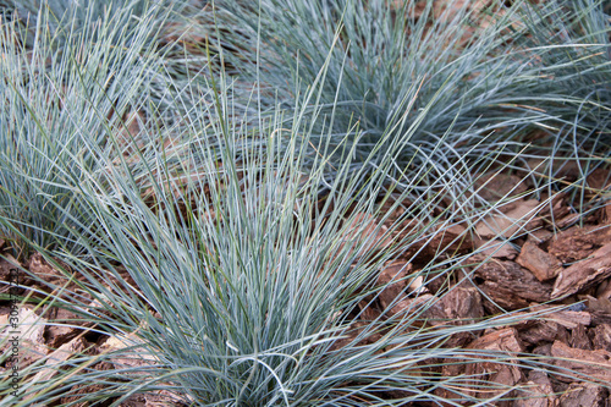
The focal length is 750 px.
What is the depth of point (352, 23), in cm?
67.6
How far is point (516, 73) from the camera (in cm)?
64.6
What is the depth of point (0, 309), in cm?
55.8
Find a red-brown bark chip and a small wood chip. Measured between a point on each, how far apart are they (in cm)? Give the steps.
Red-brown bark chip: pixel (539, 262), depth ≈ 59.1 cm
Small wood chip: pixel (511, 285), depth ≈ 57.7 cm
Difference in the image plane ≈ 3.1 cm
Depth difference = 59.1 - 57.7 = 1.4 cm
Total distance = √(difference in the image plane² + depth difference²) = √(3.1² + 1.4²) = 3.4 cm
